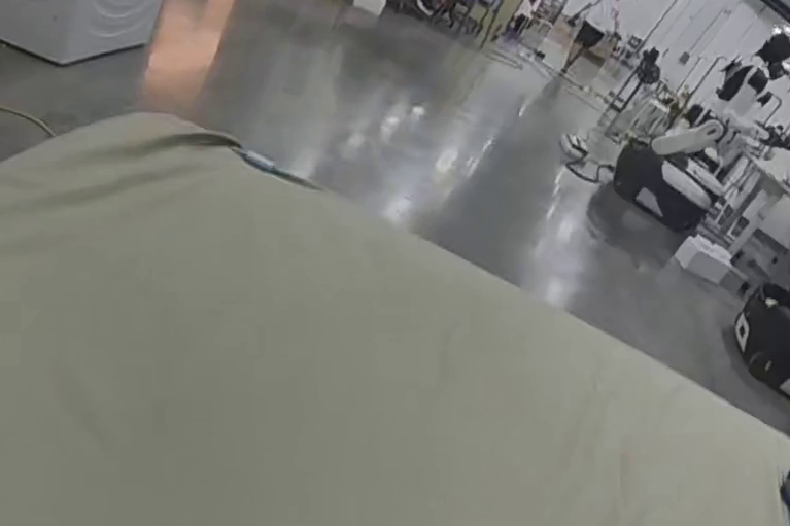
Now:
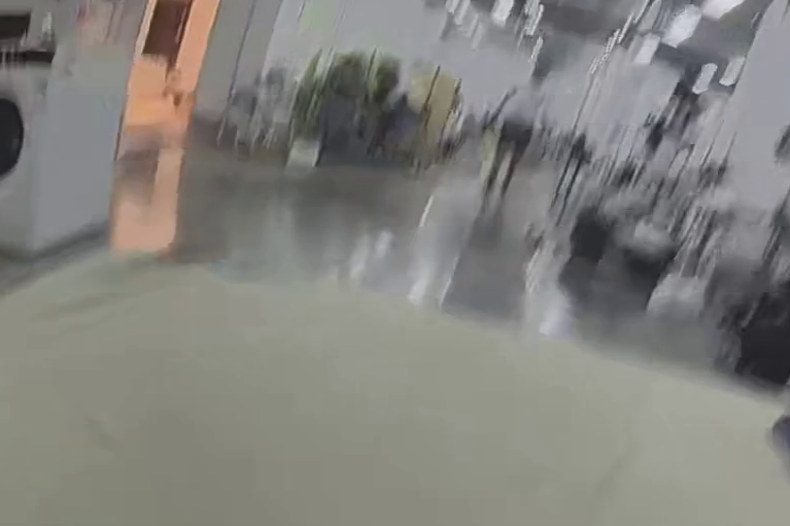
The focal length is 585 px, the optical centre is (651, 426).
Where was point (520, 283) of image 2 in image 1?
[549, 193]
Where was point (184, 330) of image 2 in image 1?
[196, 248]
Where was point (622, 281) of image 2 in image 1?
[656, 218]
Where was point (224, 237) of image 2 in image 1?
[264, 73]
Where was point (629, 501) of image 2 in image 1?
out of view
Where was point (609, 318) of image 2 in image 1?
[634, 259]
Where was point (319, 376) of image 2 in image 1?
[338, 343]
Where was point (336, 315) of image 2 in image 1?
[366, 251]
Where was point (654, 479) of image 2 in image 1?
out of view
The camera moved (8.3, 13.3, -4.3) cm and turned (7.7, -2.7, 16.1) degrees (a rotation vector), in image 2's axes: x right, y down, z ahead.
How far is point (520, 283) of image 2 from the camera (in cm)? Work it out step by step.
Match in image 1: (549, 193)
Lens distortion: too large to triangulate
Depth by eye ≈ 310.2 cm
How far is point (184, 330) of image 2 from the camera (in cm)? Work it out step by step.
Match in image 1: (196, 248)
Lens distortion: too large to triangulate
Depth by eye ≈ 56.1 cm
